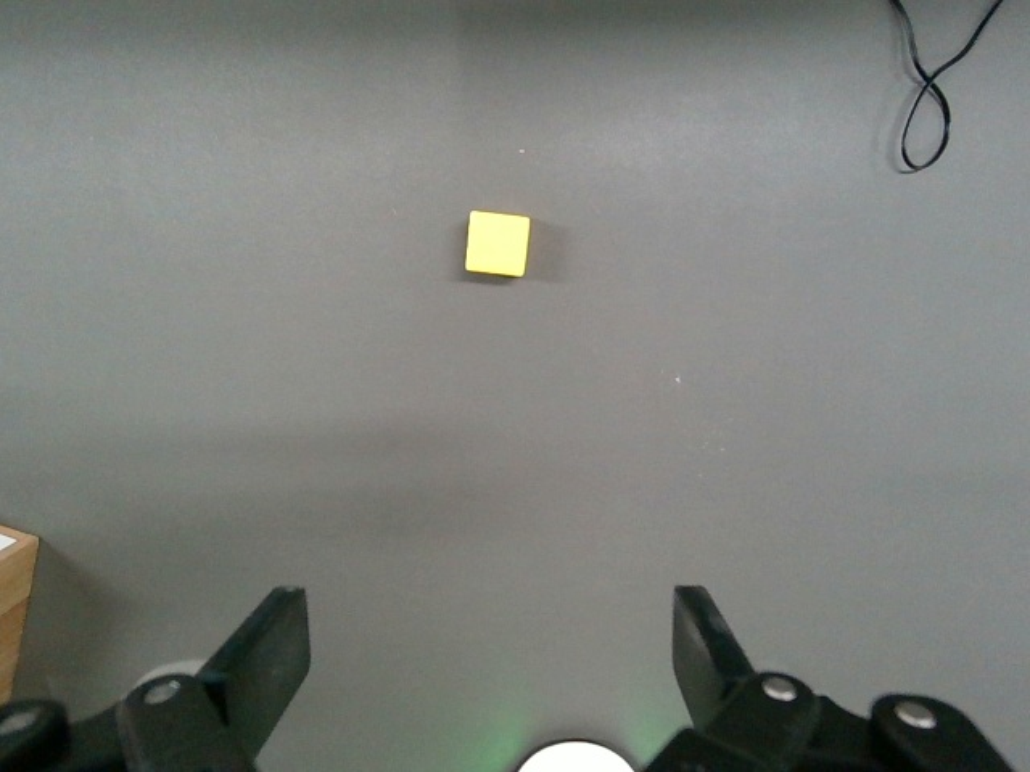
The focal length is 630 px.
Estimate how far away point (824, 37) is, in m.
0.529
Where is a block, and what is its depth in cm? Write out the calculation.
Location: (499, 237)
Edge pixels: (495, 273), (500, 214)
Size in the image = sqrt((500 - 495)^2 + (273 - 214)^2) = 59 px
Real size ≈ 5.0 cm
Depth = focal length * real size / size in the image = 630 * 5.0 / 59 = 53.4 cm
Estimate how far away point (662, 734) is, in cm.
70.1
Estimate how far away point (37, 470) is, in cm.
65.3
